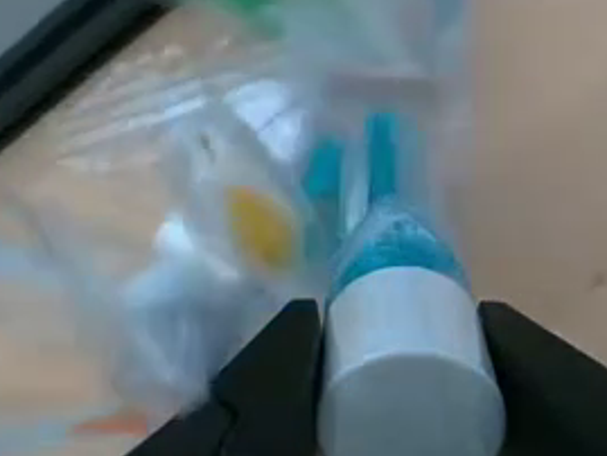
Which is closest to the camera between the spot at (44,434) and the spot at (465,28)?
the spot at (465,28)
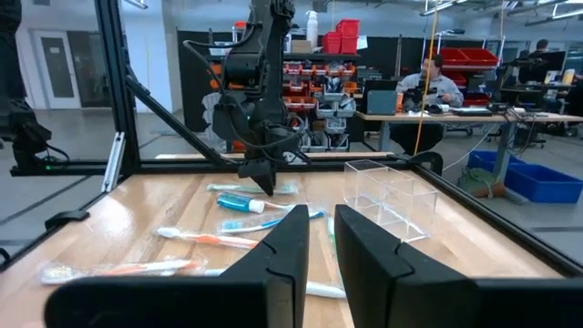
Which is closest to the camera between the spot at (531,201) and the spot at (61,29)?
the spot at (531,201)
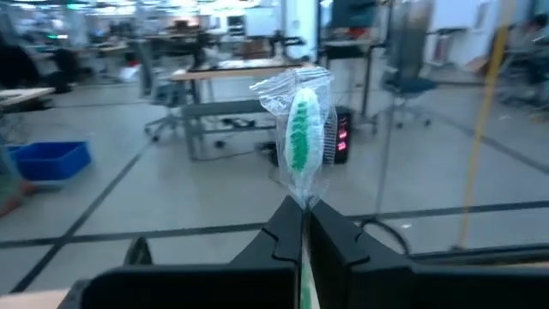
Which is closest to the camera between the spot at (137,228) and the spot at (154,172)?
the spot at (137,228)
